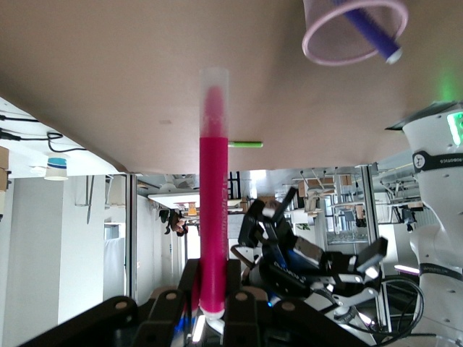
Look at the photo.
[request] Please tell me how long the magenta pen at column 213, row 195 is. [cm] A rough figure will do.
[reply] Around 12 cm
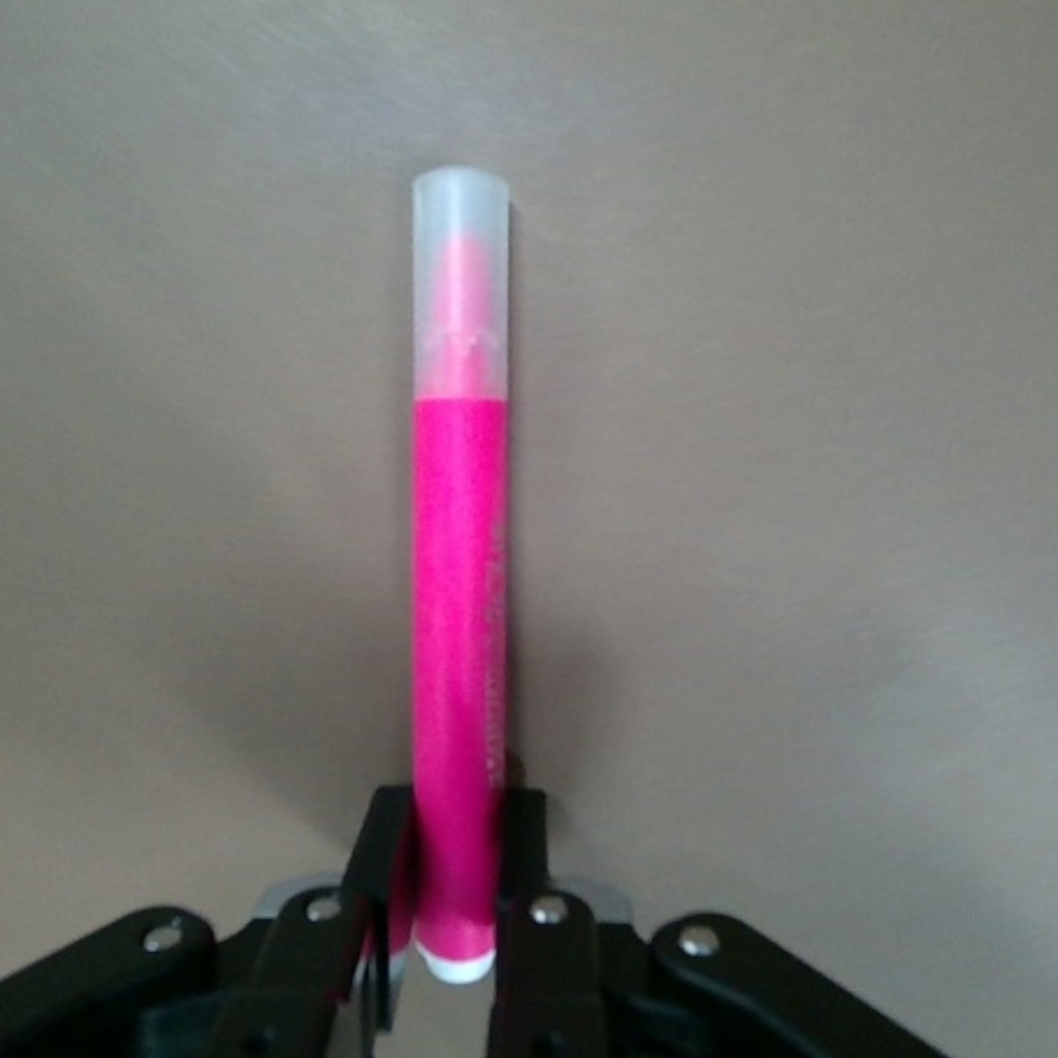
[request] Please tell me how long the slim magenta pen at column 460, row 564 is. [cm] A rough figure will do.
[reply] Around 13 cm
